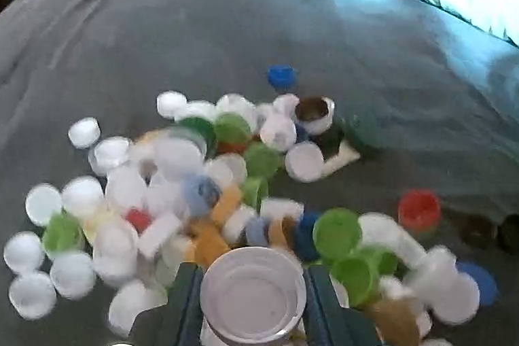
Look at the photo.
Query: Which of the two gets the larger horizontal pixel coordinate, the white cap at (31, 294) or the green cap at (337, 233)?
Result: the green cap
Query: Seen from the camera, does reaching the blue cap at (488, 288) from its left put the hand between the white cap at (31, 294) and the blue cap at (488, 288)?
Result: yes
Query: Would the centre of the photo get closer to the blue cap at (488, 288) if the blue cap at (488, 288) were nudged slightly leftward?
Result: yes
